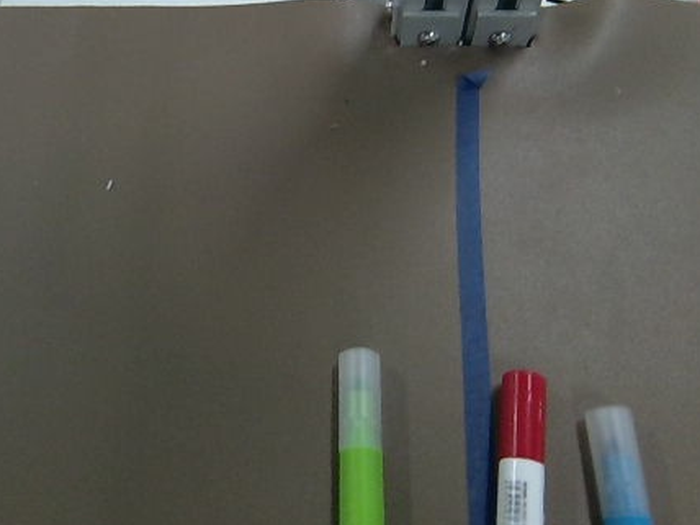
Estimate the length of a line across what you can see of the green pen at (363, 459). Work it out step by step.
Actual span ≈ 1.6 cm
Edge pixels: (339, 459), (381, 459)
Apparent span = 381 − 339 = 42 px
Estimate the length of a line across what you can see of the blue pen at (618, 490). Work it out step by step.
Actual span ≈ 1.7 cm
Edge pixels: (599, 493), (645, 486)
Apparent span = √((645 − 599)² + (493 − 486)²) = 47 px
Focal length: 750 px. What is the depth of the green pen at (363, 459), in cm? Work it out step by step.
Depth = focal length × actual span ÷ apparent span = 750 × 1.6 ÷ 42 = 28.6 cm
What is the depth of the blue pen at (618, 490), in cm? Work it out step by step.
Depth = focal length × actual span ÷ apparent span = 750 × 1.7 ÷ 47 = 27.1 cm
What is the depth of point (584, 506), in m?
0.275
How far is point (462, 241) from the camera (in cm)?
33.3
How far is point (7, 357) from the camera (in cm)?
32.9
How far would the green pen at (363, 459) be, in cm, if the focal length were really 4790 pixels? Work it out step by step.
Depth = focal length × actual span ÷ apparent span = 4790 × 1.6 ÷ 42 = 182.5 cm
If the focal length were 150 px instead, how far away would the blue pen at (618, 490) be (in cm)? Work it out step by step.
Depth = focal length × actual span ÷ apparent span = 150 × 1.7 ÷ 47 = 5.4 cm
